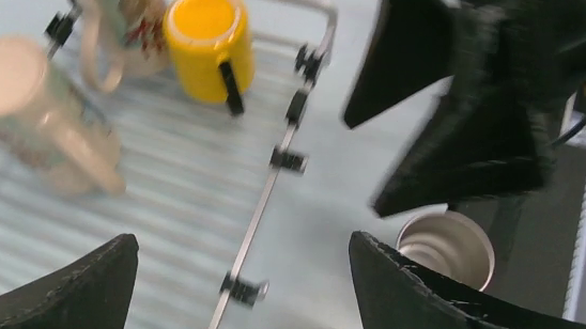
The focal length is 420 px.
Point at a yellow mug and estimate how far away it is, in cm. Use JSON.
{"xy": [206, 32], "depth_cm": 38.1}
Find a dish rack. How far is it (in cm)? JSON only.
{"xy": [199, 168], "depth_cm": 48.5}
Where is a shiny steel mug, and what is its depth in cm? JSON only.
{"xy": [447, 243], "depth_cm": 37.3}
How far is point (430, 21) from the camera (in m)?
0.248
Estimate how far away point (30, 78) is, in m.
0.315
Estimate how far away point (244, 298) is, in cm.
38.0
